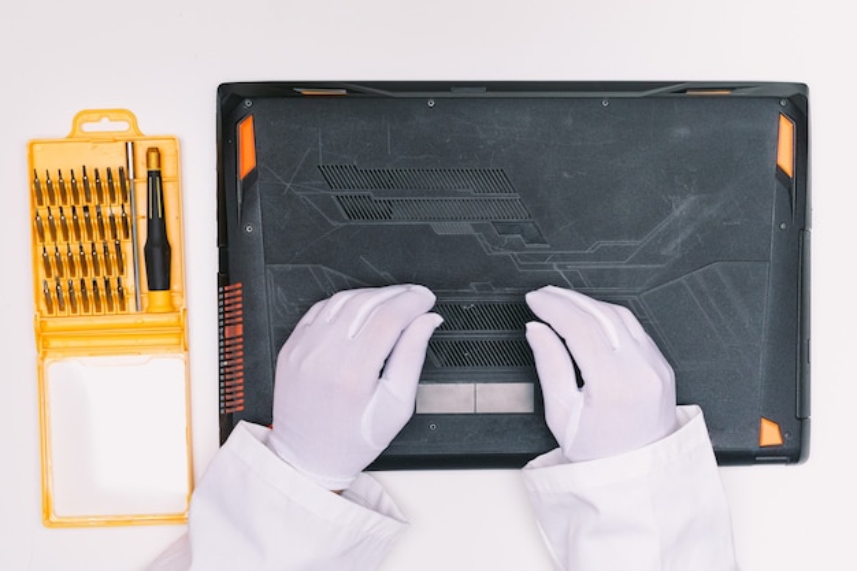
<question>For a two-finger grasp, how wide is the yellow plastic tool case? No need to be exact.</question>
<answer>98 mm</answer>
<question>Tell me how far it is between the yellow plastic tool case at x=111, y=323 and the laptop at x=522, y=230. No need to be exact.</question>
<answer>277 mm</answer>
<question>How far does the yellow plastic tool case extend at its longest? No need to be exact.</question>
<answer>271 mm</answer>
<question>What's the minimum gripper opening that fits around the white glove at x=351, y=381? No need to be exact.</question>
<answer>88 mm</answer>
